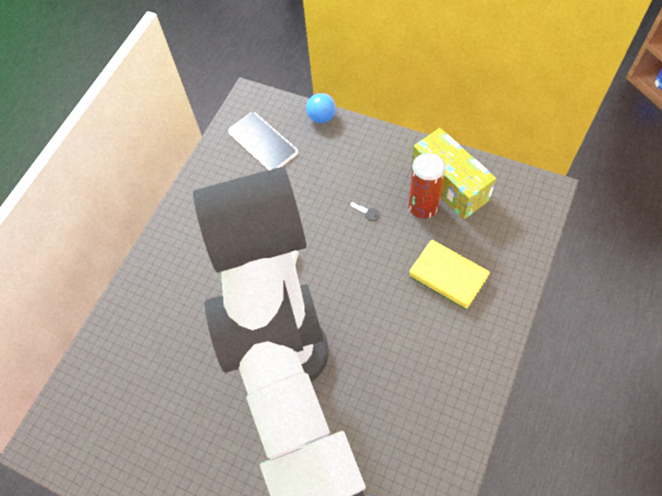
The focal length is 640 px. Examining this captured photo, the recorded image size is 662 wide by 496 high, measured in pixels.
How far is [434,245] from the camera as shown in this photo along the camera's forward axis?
43.46 inches

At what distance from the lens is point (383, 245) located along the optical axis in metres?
1.136

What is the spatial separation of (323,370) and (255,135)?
49.0 cm

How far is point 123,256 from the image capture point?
1487mm

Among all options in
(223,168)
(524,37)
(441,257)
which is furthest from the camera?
(524,37)

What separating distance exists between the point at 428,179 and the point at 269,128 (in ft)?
1.228

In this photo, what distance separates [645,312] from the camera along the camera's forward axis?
1.748 m

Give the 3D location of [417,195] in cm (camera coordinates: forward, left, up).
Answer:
(109.3, -14.6, 8.9)

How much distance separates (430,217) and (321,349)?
319 millimetres

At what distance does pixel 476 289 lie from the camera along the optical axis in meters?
1.064

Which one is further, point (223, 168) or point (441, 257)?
point (223, 168)

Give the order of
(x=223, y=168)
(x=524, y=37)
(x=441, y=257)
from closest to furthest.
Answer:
1. (x=441, y=257)
2. (x=223, y=168)
3. (x=524, y=37)

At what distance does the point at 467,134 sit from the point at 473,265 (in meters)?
0.721

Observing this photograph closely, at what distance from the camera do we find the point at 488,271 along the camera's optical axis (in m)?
1.077

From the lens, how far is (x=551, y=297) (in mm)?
1781

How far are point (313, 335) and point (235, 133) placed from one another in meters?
0.531

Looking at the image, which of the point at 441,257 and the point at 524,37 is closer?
the point at 441,257

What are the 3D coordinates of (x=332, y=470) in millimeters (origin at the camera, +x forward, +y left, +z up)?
(635, -1, -220)

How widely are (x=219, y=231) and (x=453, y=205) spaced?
648 millimetres

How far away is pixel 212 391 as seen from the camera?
3.382 ft

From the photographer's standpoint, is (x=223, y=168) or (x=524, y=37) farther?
(x=524, y=37)

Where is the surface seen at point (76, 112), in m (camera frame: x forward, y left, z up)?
(1.179, 0.474, 0.252)

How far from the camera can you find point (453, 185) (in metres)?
1.107
